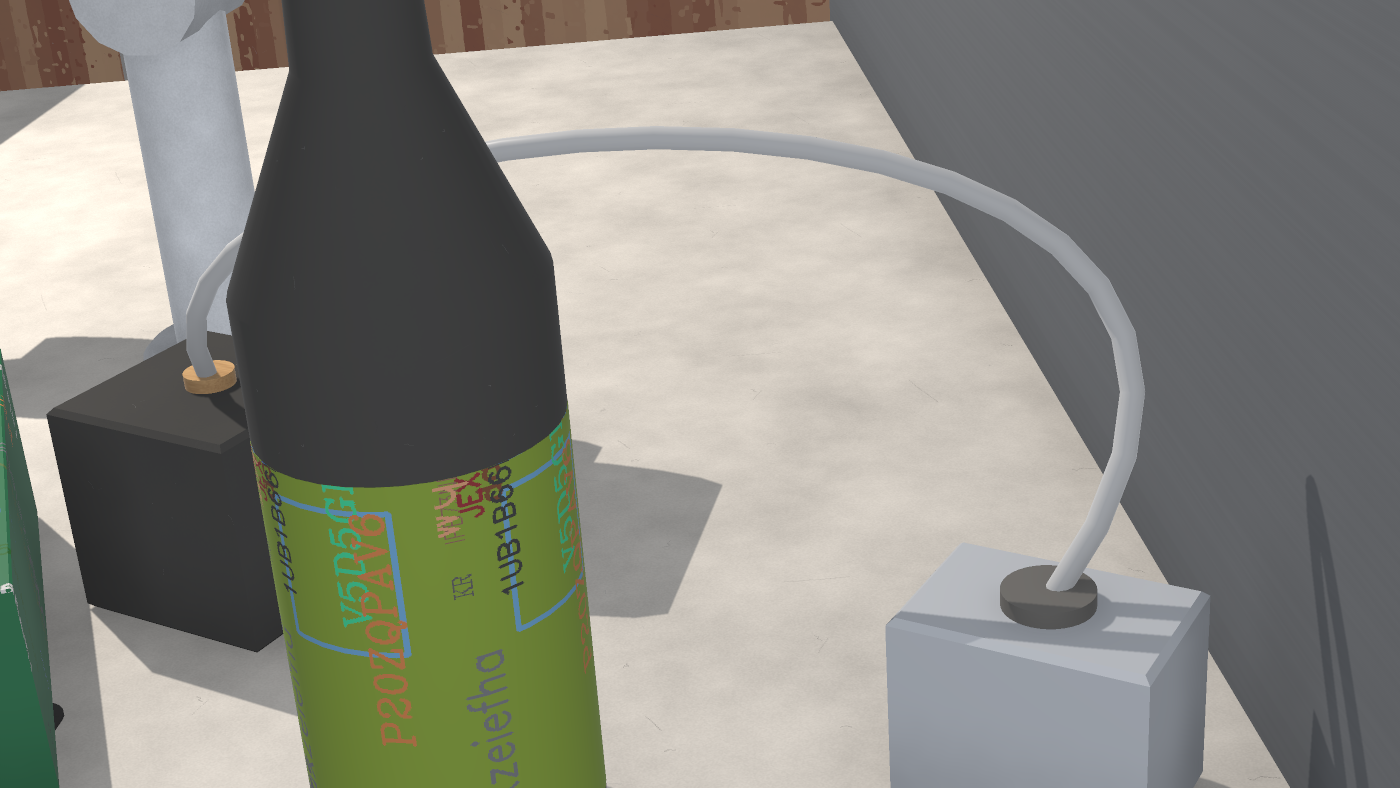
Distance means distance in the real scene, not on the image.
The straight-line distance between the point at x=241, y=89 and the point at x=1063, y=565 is nine hundred thirty-eight millimetres.
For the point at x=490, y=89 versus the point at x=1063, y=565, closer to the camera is the point at x=1063, y=565.
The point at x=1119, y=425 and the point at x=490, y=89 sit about eight hundred thirty-three millimetres from each other.
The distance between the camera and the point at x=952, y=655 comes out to five hundred forty-seven millimetres.
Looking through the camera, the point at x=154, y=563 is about six hundred eighty-eight millimetres away.
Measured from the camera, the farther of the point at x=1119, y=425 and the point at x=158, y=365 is the point at x=158, y=365.
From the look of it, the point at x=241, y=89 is one thousand three hundred fifty-eight millimetres from the camera.
